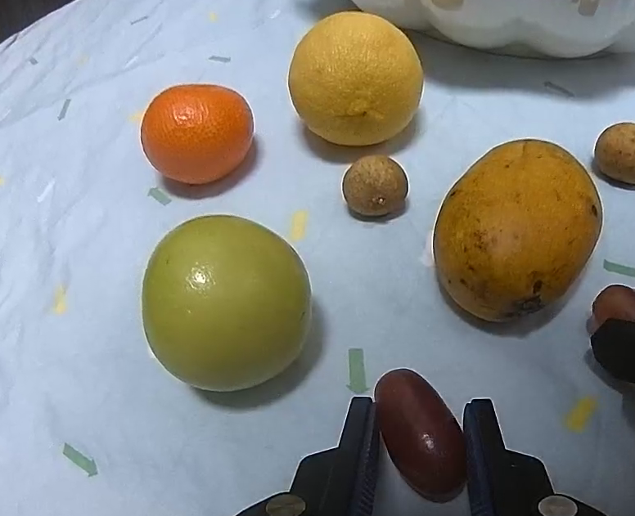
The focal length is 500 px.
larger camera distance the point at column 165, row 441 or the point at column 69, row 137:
The point at column 69, row 137.
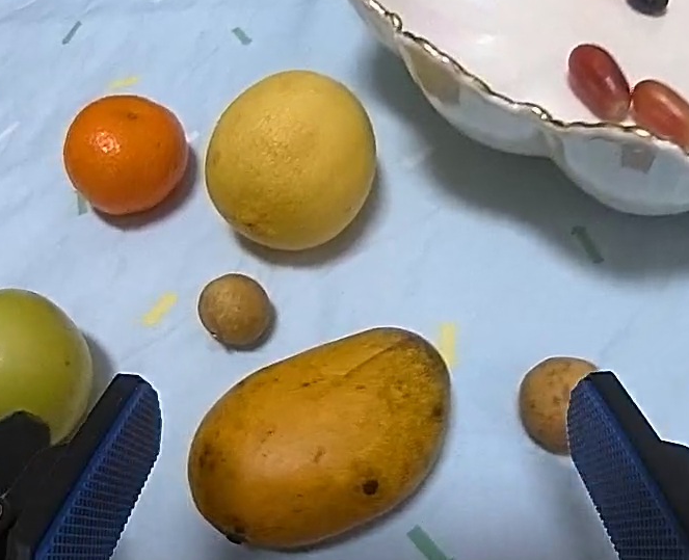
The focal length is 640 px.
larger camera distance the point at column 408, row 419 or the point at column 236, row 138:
The point at column 236, row 138.
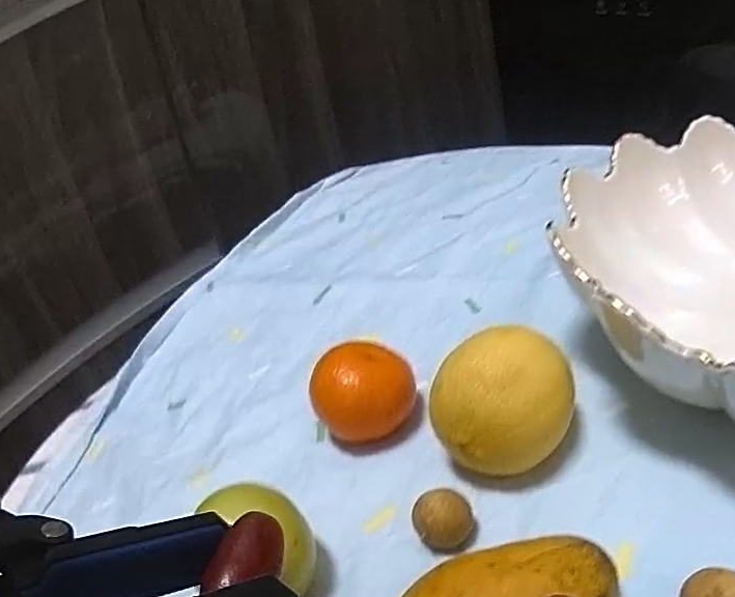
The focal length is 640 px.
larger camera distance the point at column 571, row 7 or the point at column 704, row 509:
The point at column 571, row 7.
